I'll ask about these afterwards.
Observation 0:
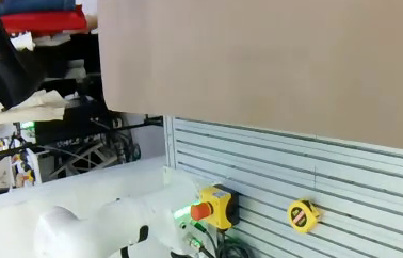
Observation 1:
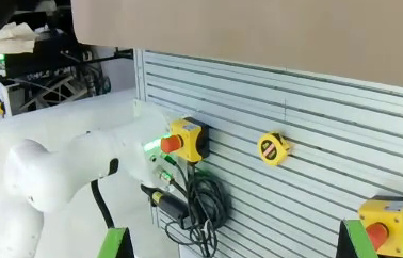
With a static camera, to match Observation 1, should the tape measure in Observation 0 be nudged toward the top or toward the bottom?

toward the top

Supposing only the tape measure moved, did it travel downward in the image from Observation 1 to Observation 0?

yes

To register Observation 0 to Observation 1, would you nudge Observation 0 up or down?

up

